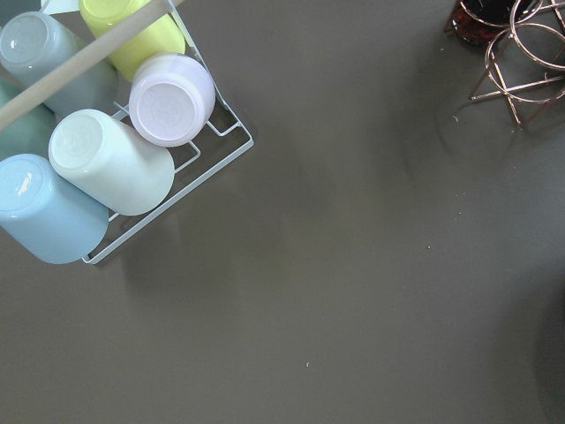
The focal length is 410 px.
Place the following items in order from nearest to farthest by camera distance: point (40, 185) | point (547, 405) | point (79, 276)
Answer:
point (40, 185) < point (547, 405) < point (79, 276)

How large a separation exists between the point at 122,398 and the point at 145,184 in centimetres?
23.4

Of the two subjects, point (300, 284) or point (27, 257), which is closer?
point (300, 284)

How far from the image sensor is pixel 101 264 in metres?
0.457

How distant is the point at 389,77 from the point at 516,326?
29.6 centimetres

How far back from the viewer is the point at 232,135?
47.4 cm

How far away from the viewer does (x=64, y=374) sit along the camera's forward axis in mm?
435

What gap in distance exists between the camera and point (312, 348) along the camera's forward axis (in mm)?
416

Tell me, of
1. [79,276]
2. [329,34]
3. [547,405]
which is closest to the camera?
[547,405]

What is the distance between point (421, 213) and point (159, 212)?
0.287 metres

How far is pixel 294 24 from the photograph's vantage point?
499mm

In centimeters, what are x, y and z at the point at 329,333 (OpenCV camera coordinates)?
(4.8, 12.1, 41.8)

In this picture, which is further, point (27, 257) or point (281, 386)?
point (27, 257)

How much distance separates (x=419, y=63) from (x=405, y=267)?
235 millimetres

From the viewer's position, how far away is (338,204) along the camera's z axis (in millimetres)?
446

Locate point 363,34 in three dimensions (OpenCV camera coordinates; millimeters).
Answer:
(95, -213, 487)

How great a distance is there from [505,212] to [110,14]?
0.416 m

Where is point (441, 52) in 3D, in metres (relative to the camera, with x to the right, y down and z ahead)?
(0.183, -0.187, 0.473)

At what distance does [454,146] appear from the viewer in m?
0.447

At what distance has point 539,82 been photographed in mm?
450

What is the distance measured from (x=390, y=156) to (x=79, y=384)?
0.413m

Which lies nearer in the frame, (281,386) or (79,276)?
(281,386)

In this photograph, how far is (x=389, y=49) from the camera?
1.572 feet
